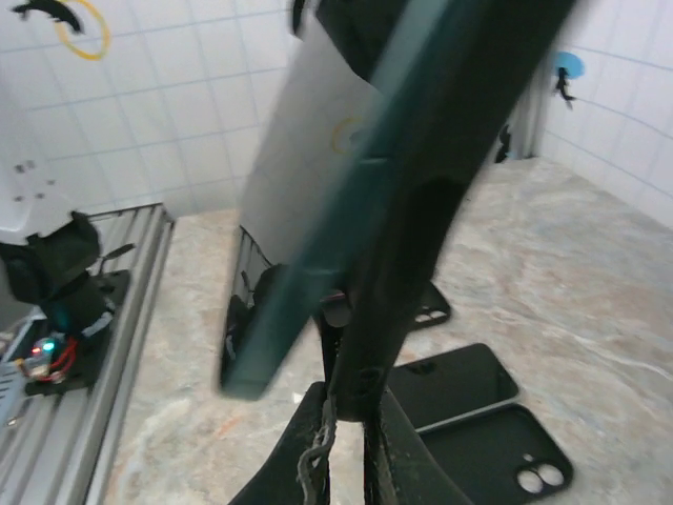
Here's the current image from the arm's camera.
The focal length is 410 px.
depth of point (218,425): 373 millimeters
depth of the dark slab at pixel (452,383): 378 millimeters
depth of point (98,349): 454 millimeters
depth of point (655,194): 593 millimeters
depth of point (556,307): 459 millimeters
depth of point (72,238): 423 millimeters
